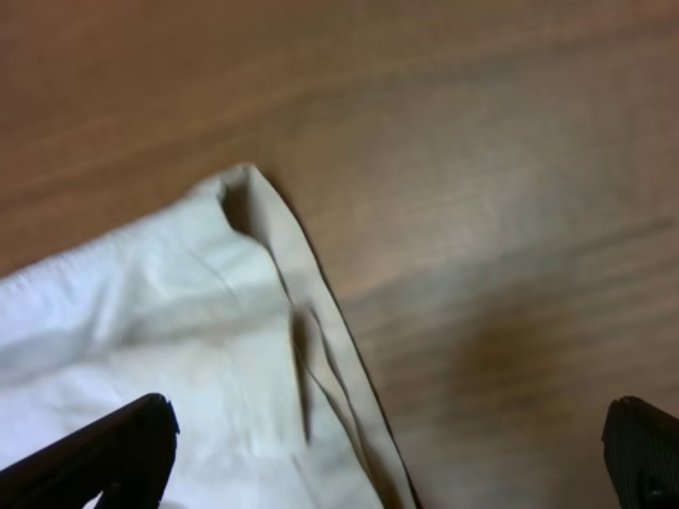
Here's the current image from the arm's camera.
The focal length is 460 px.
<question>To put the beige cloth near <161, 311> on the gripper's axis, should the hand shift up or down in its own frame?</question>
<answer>In the gripper's own frame, pointing straight at the beige cloth near <161, 311> requires the gripper to move down.</answer>
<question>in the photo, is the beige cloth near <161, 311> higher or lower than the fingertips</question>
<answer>The beige cloth near <161, 311> is higher in the photo.</answer>
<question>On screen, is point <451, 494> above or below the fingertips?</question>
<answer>In the image, point <451, 494> is below the fingertips.</answer>
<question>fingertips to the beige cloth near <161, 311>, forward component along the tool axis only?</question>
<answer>The fingertips would draw level with the beige cloth near <161, 311> after a forward move of 5.2 inches.</answer>
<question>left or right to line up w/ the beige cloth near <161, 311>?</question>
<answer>The side of the gripper that the beige cloth near <161, 311> is on is the left.</answer>
